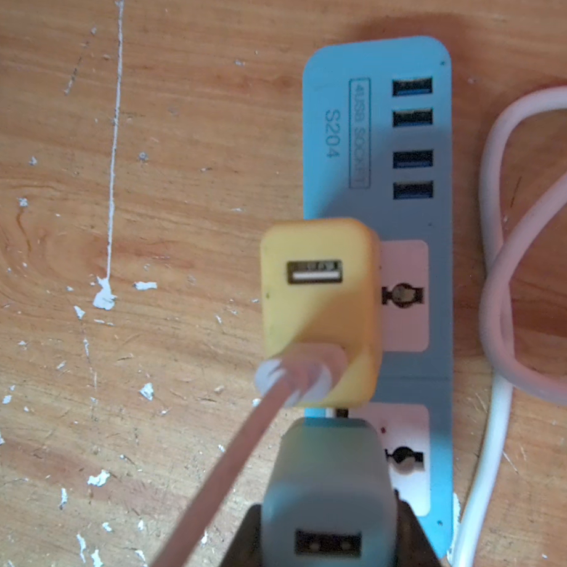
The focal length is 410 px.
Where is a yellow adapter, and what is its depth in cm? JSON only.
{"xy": [320, 257], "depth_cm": 9.6}
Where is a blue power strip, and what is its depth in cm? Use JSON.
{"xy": [377, 97], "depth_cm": 13.5}
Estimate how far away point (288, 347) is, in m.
0.095
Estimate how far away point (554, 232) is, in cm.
15.7
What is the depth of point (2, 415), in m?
0.196
